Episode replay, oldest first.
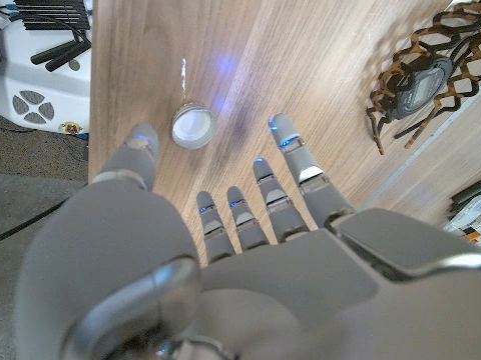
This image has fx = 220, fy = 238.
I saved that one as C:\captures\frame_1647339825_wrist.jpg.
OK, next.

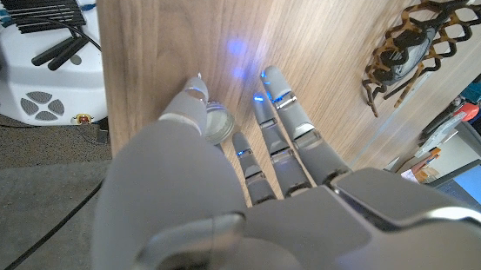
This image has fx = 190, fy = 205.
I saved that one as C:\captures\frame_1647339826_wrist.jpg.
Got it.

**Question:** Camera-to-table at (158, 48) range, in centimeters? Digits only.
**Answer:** 12.8

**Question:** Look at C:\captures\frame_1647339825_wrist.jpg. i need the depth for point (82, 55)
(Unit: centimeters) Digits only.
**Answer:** 57.7

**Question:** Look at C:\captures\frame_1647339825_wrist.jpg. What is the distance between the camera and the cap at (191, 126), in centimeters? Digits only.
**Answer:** 19.5

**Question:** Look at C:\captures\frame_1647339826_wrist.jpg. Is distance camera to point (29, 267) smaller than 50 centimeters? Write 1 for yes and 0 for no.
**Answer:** 0

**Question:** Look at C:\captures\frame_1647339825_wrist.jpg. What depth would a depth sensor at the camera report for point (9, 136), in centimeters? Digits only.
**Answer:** 85.6

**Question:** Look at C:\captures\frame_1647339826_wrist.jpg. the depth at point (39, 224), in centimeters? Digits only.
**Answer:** 75.3

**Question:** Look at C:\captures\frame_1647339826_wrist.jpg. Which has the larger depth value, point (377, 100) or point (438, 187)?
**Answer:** point (438, 187)

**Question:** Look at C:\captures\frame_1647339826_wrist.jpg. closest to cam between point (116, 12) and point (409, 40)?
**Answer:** point (116, 12)

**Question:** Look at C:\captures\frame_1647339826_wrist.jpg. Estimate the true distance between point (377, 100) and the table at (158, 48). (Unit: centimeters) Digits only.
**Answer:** 33.6

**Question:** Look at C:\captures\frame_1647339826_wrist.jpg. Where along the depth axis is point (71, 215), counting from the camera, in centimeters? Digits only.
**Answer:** 34.0

